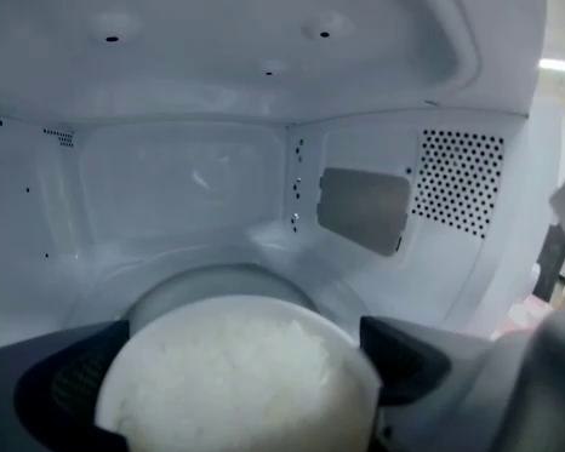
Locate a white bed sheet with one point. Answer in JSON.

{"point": null}

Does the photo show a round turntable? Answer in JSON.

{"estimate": true}

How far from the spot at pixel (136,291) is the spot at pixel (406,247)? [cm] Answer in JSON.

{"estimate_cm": 26.0}

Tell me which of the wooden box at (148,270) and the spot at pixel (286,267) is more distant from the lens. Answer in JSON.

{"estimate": null}

